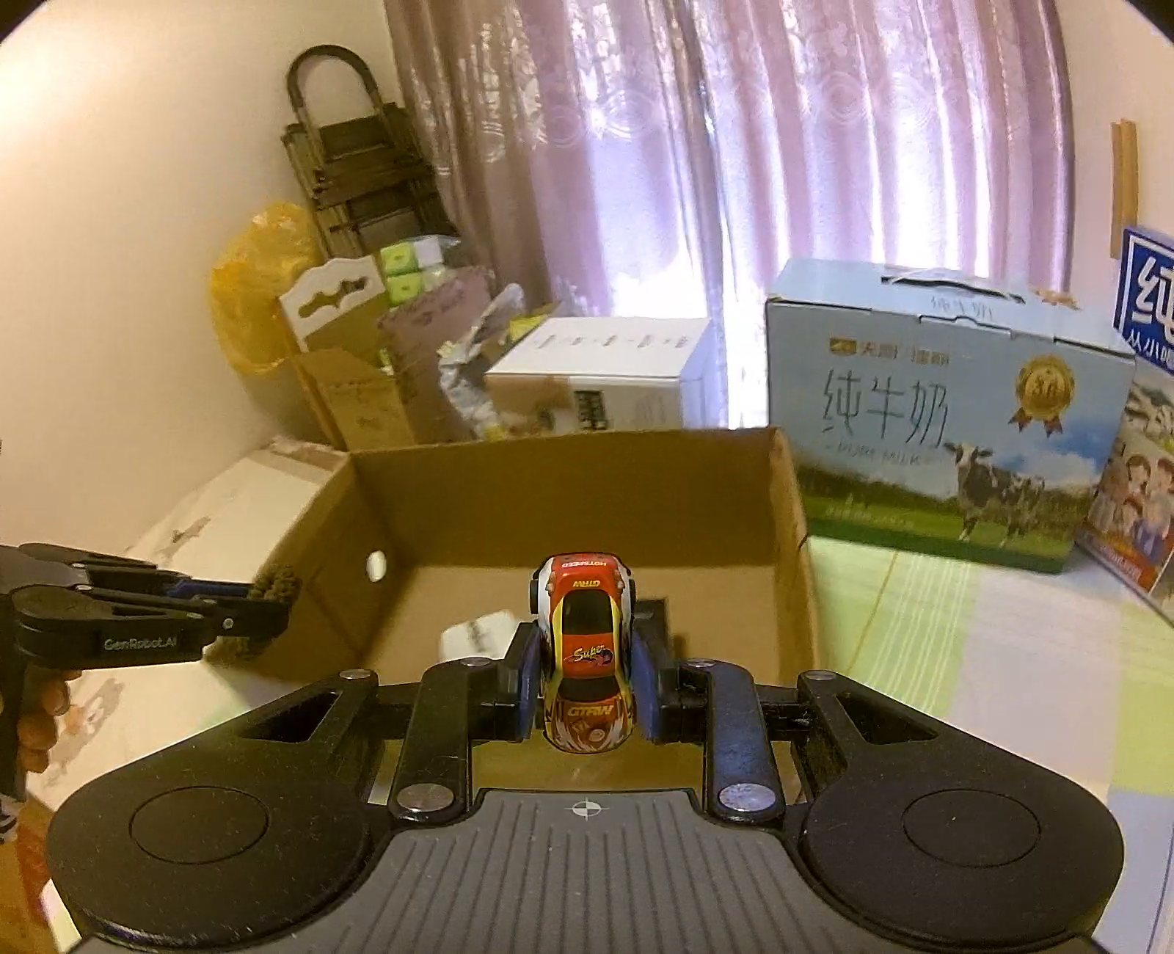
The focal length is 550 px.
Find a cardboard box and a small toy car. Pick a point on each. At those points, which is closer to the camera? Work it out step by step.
Cardboard box: pixel (947, 412), depth: about 30.1 cm
Small toy car: pixel (580, 594), depth: about 11.8 cm
Compare the depths: 11.8 < 30.1
Closer to the camera: small toy car
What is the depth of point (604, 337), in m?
0.478
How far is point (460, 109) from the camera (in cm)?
133.1
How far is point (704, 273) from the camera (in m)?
1.260
